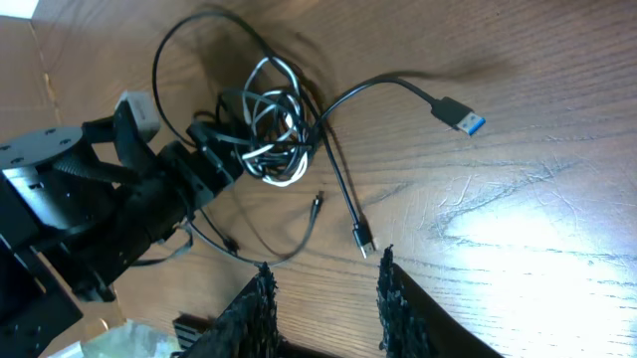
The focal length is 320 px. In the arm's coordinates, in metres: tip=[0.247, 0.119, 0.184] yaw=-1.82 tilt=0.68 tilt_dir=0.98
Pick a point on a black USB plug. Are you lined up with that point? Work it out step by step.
Black USB plug: pixel (450, 110)
Where the gripper would land if lowered vertically: (473, 180)
Offset right in the image ≈ -0.020 m
Offset up in the image ≈ 0.052 m
Image right, in the arm's axes = (cos(yaw), sin(yaw)) = (cos(-1.82), sin(-1.82)) = (-0.247, -0.969)
Image up, in the arm's axes = (-sin(yaw), cos(yaw)) = (0.969, -0.247)
Move = offset right × image right + offset up × image up = -0.020 × (-0.247, -0.969) + 0.052 × (0.969, -0.247) = (0.055, 0.007) m
Target = tip + move = (0.247, 0.119) + (0.055, 0.007) = (0.302, 0.126) m
Length of the move = √(0.055² + 0.007²) = 0.055 m
Lined up (within 0.02 m)? 0.055 ≥ 0.02, so no
